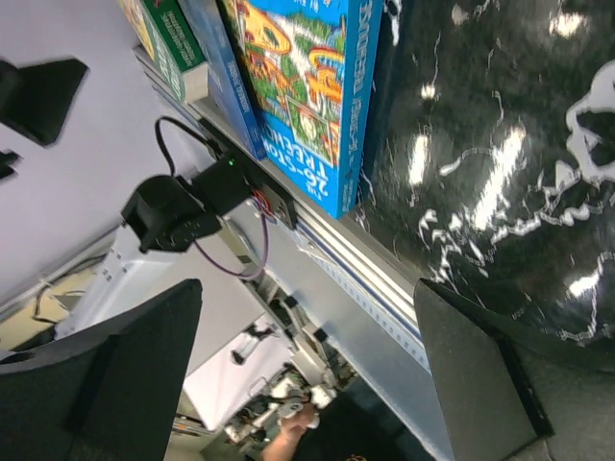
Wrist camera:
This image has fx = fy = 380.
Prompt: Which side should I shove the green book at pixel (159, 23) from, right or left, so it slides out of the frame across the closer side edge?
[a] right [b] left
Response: a

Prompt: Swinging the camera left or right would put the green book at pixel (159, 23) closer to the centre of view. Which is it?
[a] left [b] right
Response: a

